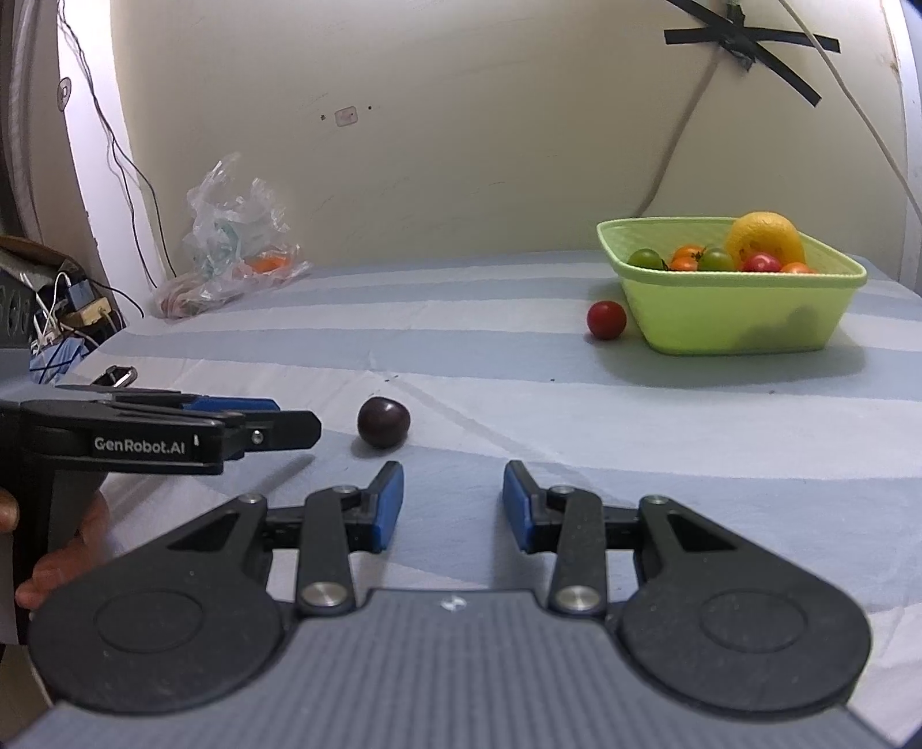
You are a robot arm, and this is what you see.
Q: One person says the red tomato located at (607, 320) is left of the yellow citrus in the camera view; another says right. Which word did the correct person use: right or left?
[A] right [B] left
A: B
Q: To shift a zoomed-in viewing window from the dark purple fruit located at (384, 423) over to the red tomato located at (607, 320), would the window move left or right?
[A] right [B] left
A: A
Q: Say someone nudges the yellow citrus straight toward the middle of the picture. Would it slide left or right?
[A] right [B] left
A: B
